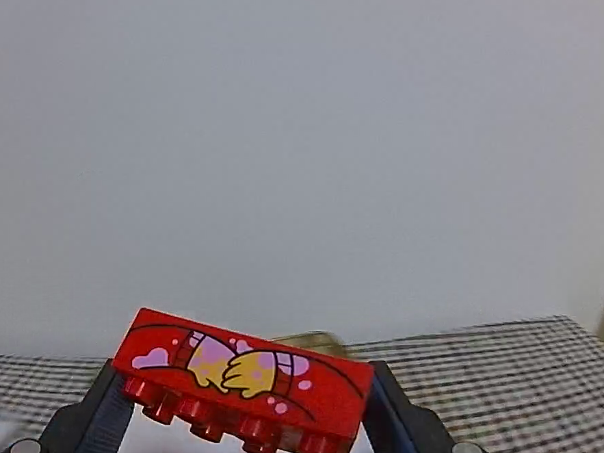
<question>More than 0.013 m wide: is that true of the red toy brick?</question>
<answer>yes</answer>
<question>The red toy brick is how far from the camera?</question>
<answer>0.101 m</answer>
